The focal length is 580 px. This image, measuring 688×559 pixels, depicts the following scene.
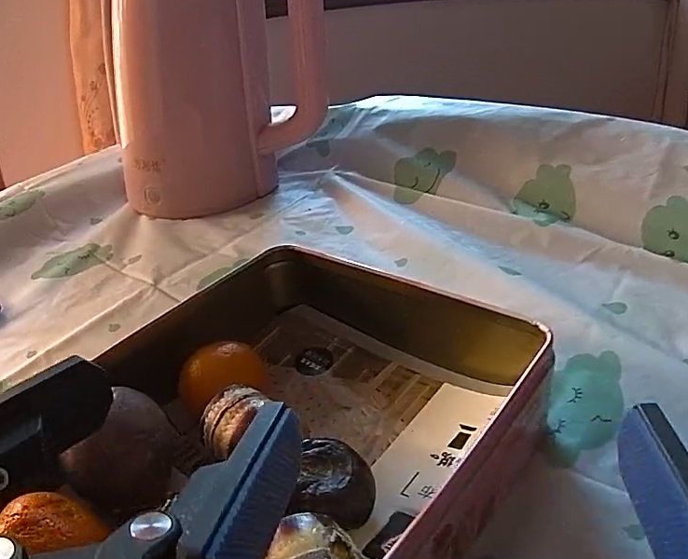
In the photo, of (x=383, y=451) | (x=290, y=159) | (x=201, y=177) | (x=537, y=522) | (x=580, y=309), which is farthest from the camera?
(x=290, y=159)

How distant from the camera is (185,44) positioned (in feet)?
1.279

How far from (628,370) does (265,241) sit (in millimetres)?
246

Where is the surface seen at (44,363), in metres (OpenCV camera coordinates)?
(-0.171, 0.047, 0.289)

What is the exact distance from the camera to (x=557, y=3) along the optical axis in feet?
5.038

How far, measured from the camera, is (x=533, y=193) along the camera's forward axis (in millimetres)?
378

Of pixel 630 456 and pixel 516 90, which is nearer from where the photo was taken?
pixel 630 456

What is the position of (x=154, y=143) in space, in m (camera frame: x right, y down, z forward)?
(-0.152, -0.103, 0.425)

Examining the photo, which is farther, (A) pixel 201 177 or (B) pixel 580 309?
(A) pixel 201 177

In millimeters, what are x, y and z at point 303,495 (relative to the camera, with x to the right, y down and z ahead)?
(-15, 70, 179)

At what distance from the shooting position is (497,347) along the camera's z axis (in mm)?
229

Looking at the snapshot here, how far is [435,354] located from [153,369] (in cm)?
12.8

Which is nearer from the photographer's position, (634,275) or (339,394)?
(339,394)

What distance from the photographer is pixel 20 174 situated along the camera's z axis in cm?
98.6

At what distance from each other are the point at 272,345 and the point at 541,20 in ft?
5.296

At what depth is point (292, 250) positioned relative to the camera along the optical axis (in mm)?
284

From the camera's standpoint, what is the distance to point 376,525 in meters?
0.190

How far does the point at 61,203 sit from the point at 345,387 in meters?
0.344

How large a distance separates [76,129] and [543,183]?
37.05 inches

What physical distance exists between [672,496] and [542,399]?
125 millimetres

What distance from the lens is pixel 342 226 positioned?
398 millimetres

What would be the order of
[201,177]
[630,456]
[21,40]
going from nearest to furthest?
[630,456]
[201,177]
[21,40]

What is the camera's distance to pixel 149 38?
38.7cm
